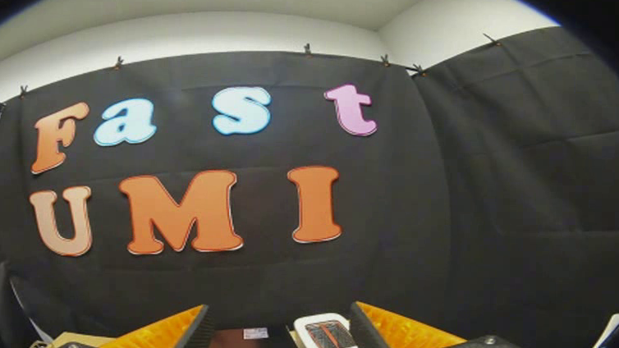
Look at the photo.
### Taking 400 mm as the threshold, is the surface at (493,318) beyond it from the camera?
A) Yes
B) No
A)

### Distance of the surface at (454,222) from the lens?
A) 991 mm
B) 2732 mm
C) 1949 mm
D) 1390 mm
A)

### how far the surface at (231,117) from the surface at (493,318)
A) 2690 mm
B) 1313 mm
B)

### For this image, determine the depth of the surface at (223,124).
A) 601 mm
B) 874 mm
B)

